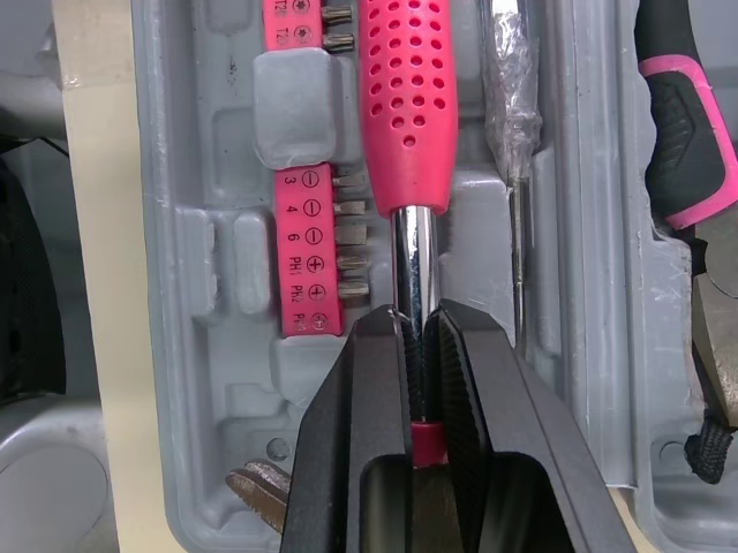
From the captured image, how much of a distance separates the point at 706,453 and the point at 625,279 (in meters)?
0.050

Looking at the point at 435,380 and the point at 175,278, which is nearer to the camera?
the point at 435,380

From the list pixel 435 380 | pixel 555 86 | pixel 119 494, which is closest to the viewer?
pixel 435 380

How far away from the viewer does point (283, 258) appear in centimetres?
12.3

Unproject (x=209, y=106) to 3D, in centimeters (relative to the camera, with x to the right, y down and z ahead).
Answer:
(-4.7, -4.9, 12.9)

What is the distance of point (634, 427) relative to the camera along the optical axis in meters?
0.117

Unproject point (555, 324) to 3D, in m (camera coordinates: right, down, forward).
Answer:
(0.048, 0.012, 0.119)

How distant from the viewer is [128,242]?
139 mm

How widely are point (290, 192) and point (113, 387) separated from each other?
0.084 metres

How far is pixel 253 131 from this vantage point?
5.10 inches

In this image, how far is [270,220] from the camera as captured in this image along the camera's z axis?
12.5 cm

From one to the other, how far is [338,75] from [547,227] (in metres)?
0.068

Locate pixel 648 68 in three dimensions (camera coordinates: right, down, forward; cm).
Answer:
(7.1, -5.4, 11.4)

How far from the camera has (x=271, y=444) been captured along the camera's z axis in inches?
5.17

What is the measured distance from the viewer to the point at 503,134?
0.120 m

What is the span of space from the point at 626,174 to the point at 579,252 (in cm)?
2.3

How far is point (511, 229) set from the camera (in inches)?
4.69

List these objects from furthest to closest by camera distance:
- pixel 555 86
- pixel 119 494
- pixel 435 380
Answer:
1. pixel 119 494
2. pixel 555 86
3. pixel 435 380

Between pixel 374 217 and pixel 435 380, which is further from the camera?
pixel 374 217

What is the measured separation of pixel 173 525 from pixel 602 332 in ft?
0.417

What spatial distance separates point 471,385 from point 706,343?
0.289ft

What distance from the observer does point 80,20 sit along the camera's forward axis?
140 millimetres

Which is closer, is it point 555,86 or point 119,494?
point 555,86
